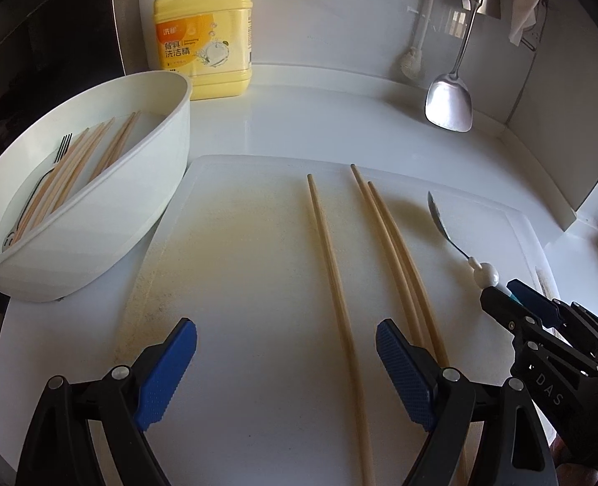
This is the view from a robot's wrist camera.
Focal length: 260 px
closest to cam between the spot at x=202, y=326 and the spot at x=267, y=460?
spot at x=267, y=460

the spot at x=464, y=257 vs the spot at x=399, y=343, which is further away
spot at x=464, y=257

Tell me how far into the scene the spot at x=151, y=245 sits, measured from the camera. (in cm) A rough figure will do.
16

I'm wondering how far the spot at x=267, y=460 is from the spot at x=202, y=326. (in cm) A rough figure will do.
8

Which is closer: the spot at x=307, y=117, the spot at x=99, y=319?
spot at x=99, y=319

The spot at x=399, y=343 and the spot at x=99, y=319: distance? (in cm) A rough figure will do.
18

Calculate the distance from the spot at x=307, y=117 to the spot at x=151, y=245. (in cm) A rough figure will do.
24

